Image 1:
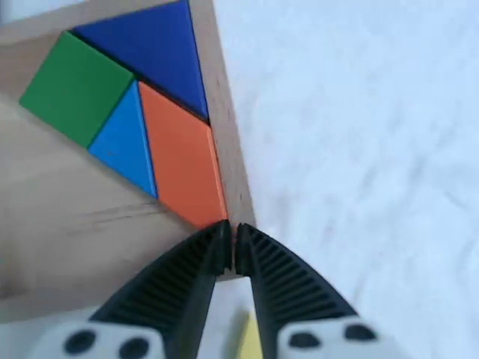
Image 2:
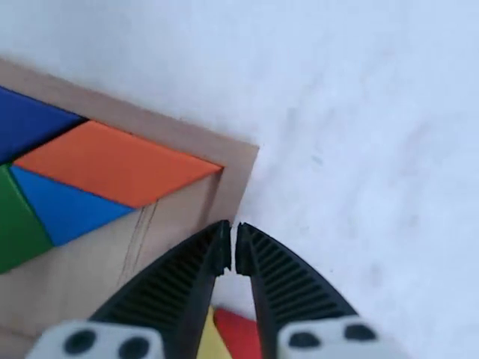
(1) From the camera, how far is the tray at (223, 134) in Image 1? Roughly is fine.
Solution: 0.13 m.
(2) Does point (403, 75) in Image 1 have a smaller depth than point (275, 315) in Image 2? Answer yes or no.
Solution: No.
